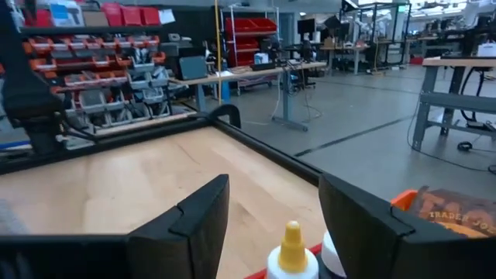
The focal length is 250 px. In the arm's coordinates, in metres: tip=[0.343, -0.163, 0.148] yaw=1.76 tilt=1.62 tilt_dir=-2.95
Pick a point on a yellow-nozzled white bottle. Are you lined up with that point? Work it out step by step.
Yellow-nozzled white bottle: at (292, 256)
Spot straight below the gripper: (277, 269)
Gap right in the picture ≈ 0.008 m
Gap up in the picture ≈ 0.001 m
Picture right, in the arm's axes = (cos(yaw), sin(yaw)) = (cos(1.76), sin(1.76)) = (-0.188, 0.982)
Picture up, in the arm's axes = (-sin(yaw), cos(yaw)) = (-0.982, -0.188)
Move = gap right × picture right + gap up × picture up = 0.008 × (-0.188, 0.982) + 0.001 × (-0.982, -0.188) = (-0.002, 0.008) m
Target = tip + move = (0.343, -0.163) + (-0.002, 0.008) = (0.341, -0.155) m
Length of the move = √((-0.002)² + 0.008²) = 0.008 m
Lined up (within 0.02 m)? 0.008 < 0.02, so yes
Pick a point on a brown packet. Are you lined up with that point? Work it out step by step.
Brown packet: at (457, 209)
Spot straight below the gripper: (277, 269)
Gap right in the picture ≈ 0.167 m
Gap up in the picture ≈ 0.091 m
Picture right, in the arm's axes = (cos(yaw), sin(yaw)) = (cos(1.76), sin(1.76)) = (-0.188, 0.982)
Picture up, in the arm's axes = (-sin(yaw), cos(yaw)) = (-0.982, -0.188)
Move = gap right × picture right + gap up × picture up = 0.167 × (-0.188, 0.982) + 0.091 × (-0.982, -0.188) = (-0.121, 0.147) m
Target = tip + move = (0.343, -0.163) + (-0.121, 0.147) = (0.222, -0.016) m
Length of the move = √((-0.121)² + 0.147²) = 0.190 m
Lined up (within 0.02 m)? 0.190 ≥ 0.02, so no
